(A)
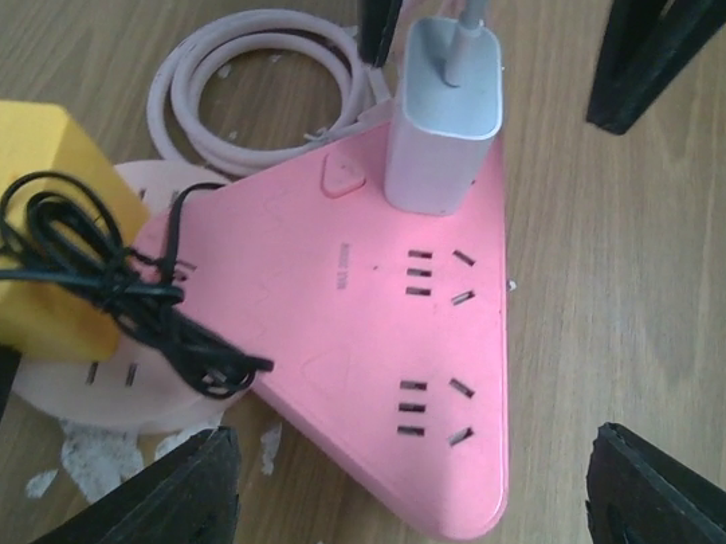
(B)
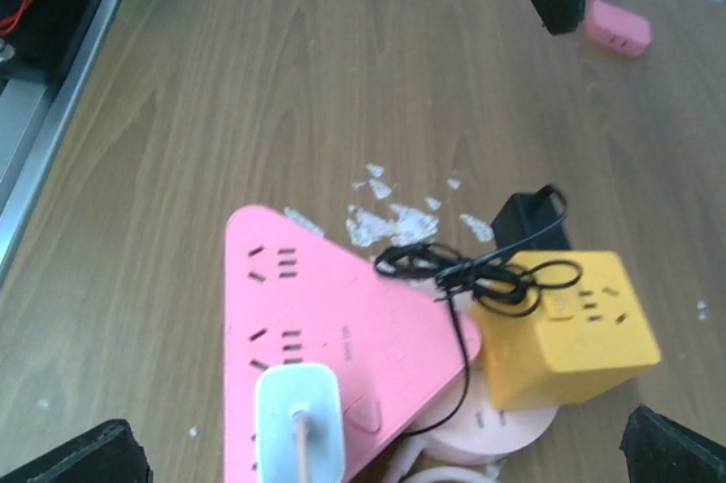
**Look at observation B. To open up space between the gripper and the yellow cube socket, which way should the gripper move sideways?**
left

